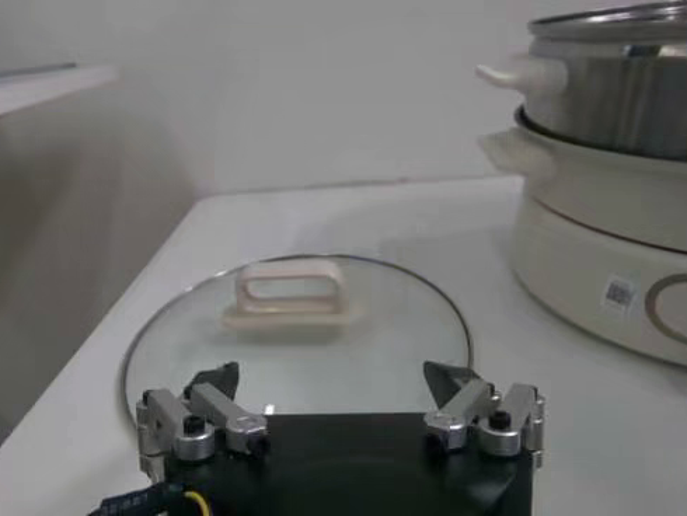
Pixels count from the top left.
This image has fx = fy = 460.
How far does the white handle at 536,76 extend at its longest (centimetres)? 6.3 centimetres
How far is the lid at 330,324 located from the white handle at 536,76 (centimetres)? 24.5 centimetres
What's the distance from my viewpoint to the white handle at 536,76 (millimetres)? 316 millimetres
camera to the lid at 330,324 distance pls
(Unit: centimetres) 40.2 centimetres
